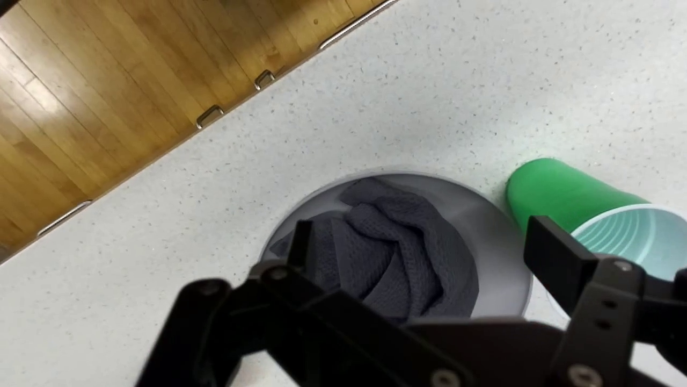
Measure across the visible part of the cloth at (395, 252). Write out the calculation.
Real size ≈ 15.9 cm
Opposite edges: (314, 216), (478, 290)
Size in pixels = √((478 - 314)² + (290 - 216)²) = 180 px
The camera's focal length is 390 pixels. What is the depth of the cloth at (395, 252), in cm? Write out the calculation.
Distance = focal length · real size / size in pixels = 390 · 15.9 / 180 = 34.5 cm
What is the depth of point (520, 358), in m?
0.08
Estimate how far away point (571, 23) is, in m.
0.29
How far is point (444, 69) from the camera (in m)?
0.30
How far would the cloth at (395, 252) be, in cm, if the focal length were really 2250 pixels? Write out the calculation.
Distance = focal length · real size / size in pixels = 2250 · 15.9 / 180 = 198.8 cm
